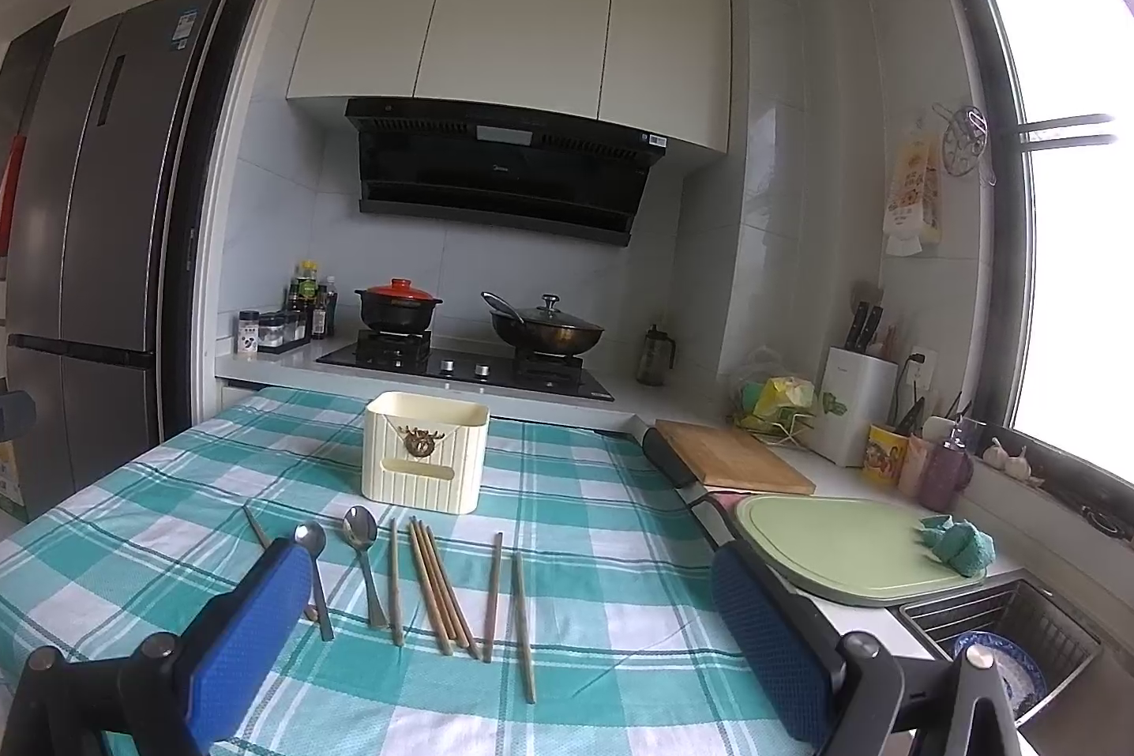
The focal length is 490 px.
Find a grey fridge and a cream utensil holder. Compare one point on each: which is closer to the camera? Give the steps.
Grey fridge: pixel (99, 408), depth ≈ 100.5 cm
Cream utensil holder: pixel (423, 444), depth ≈ 60.8 cm
Compare the depths: 60.8 < 100.5
Closer to the camera: cream utensil holder
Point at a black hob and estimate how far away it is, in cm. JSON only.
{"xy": [401, 355], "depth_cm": 129.8}
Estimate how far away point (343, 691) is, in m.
0.303
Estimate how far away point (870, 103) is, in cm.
82.9
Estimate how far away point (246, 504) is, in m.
0.548
